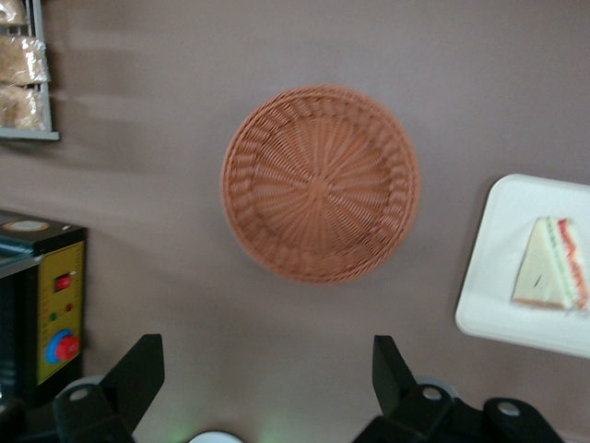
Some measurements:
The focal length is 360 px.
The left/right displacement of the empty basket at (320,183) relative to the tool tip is 5.0 cm to the right.
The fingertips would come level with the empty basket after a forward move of 41.4 cm.
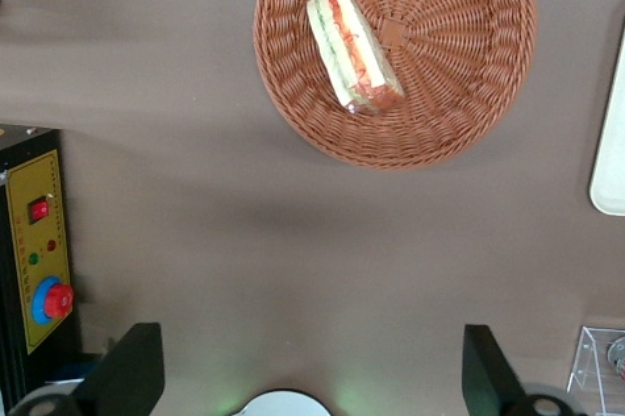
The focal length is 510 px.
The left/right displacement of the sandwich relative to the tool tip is 1.4 cm to the right.
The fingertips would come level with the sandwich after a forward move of 35.3 cm.
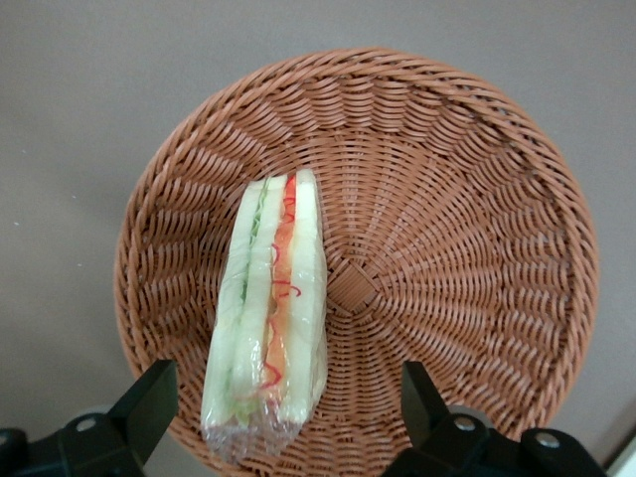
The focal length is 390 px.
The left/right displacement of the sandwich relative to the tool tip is 1.2 cm to the left.
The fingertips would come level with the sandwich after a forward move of 2.4 cm.
